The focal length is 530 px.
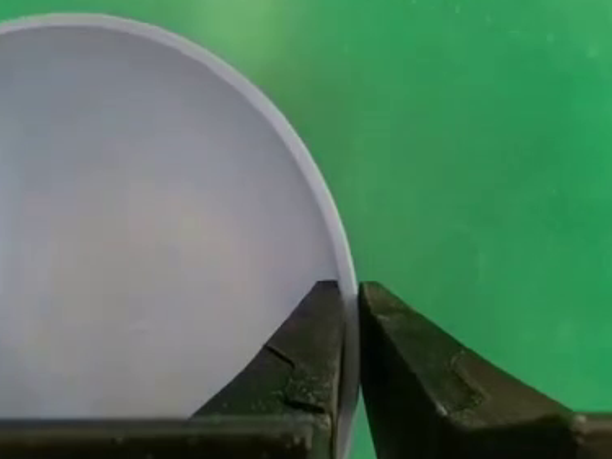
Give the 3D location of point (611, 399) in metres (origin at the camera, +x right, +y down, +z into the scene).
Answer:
(0.106, 0.059, 0.183)

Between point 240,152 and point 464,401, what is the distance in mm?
90

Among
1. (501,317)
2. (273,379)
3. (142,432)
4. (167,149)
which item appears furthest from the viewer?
(501,317)

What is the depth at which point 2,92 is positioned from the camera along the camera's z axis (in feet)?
0.45

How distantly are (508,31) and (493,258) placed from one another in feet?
0.32

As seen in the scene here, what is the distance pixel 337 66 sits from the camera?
0.21 m

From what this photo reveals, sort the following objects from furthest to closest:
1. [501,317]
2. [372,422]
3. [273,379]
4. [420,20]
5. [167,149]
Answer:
[420,20], [501,317], [167,149], [372,422], [273,379]

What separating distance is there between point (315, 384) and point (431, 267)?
0.14m

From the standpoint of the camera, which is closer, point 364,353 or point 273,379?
point 273,379

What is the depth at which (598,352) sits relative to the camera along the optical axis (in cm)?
18.7

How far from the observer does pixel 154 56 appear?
131mm

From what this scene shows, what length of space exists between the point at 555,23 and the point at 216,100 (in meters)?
0.16

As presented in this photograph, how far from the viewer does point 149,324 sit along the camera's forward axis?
0.476 ft

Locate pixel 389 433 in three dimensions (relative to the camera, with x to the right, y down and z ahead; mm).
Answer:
(13, 31, 81)

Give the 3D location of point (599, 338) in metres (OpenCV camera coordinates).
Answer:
(0.104, 0.039, 0.188)

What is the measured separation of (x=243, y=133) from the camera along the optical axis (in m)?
0.13

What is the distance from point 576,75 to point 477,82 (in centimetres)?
4.2

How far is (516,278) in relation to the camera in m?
0.19

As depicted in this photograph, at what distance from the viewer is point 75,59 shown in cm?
13.3

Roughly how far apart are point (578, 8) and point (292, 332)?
21.4 cm

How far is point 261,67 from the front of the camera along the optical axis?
21.2 centimetres

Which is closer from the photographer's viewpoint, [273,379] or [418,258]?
[273,379]

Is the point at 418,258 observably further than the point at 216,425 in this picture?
Yes
